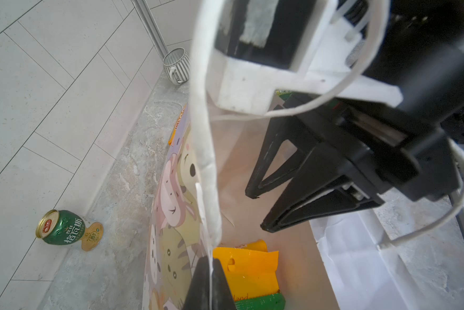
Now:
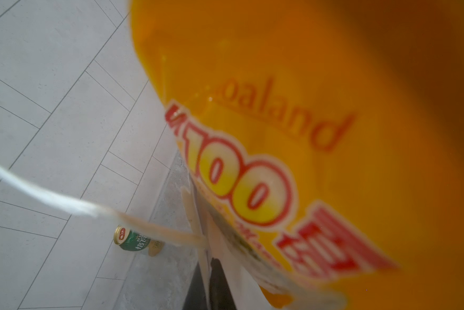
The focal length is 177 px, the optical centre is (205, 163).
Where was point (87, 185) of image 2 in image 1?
[1, 170]
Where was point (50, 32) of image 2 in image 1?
out of view
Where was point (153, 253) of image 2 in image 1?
[87, 247]
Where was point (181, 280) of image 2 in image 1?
[117, 273]
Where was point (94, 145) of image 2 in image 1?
[14, 122]
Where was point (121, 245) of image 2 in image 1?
[44, 238]
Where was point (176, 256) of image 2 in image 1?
[114, 248]
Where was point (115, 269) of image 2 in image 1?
[39, 269]
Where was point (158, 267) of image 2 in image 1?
[93, 262]
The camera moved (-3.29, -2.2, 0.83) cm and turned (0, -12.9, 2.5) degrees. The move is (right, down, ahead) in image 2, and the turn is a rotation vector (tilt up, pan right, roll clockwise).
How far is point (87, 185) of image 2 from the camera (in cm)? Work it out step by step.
Match in image 1: (1, 170)
Lens distortion: small
Corrected for the turn = (1, 170) rotated by (0, 12.9, -2.5) degrees = (76, 175)
Shift in x = 76 − 87 = -11 px
Pixels from centre = 76 − 205 = -129 px
Depth = (focal length × move right − pixels from centre × move ahead) / shift = (177 × (-3.29) − (-129) × 0.83) / (-11) = (-582.33 − (-107.07)) / (-11) = -475.26 / (-11) = 43.2 cm
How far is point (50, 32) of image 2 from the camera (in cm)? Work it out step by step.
Match in image 1: out of view, so can't triangulate
Depth ≈ 36.7 cm
